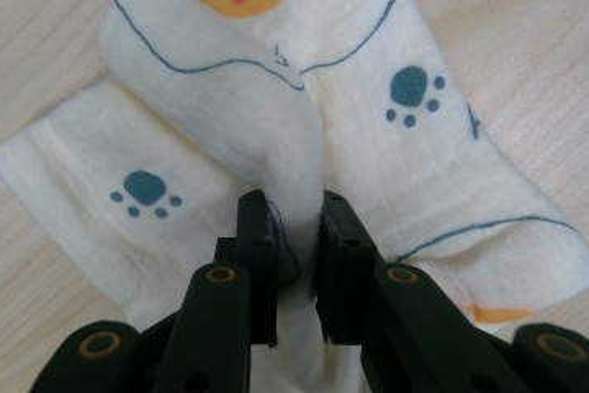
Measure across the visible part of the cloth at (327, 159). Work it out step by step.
Real size ≈ 10.7 cm
Edges: (123, 307), (449, 73)
Size in pixels = √((449 - 123)² + (307 - 73)²) = 401 px
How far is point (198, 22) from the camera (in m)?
0.085
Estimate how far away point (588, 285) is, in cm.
9.0
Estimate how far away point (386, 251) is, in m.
0.094
